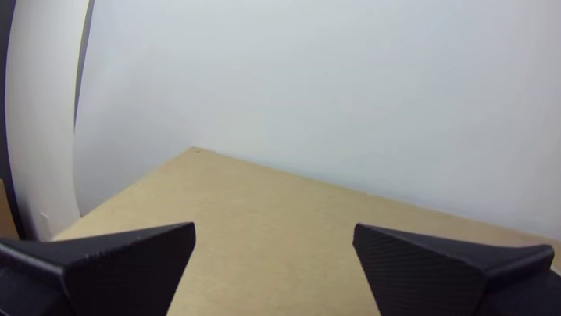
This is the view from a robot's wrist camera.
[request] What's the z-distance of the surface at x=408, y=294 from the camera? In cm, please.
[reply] 6.5 centimeters
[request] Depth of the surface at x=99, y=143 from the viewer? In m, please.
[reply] 0.622 meters
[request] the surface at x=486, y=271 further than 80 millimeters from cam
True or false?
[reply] false
